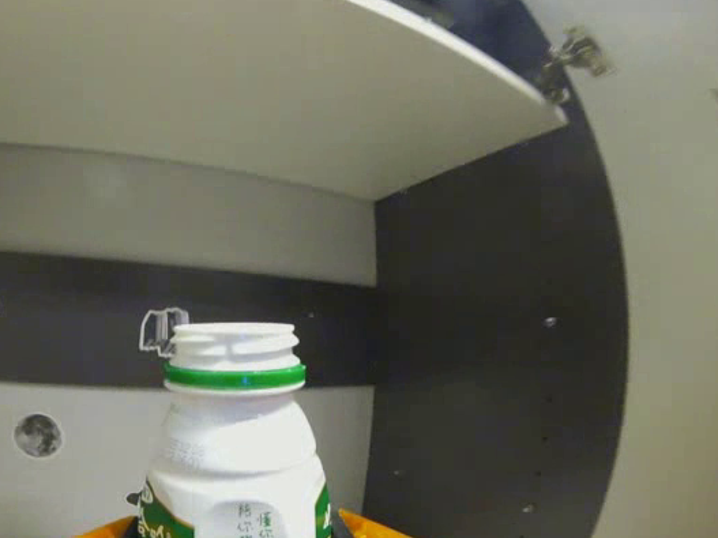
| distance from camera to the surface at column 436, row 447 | 36.7 centimeters |
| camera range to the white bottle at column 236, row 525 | 8.4 centimeters |
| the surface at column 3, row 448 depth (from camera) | 22.5 centimeters |
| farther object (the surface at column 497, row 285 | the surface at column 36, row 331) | The surface at column 497, row 285 |
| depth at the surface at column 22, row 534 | 21.3 centimeters |
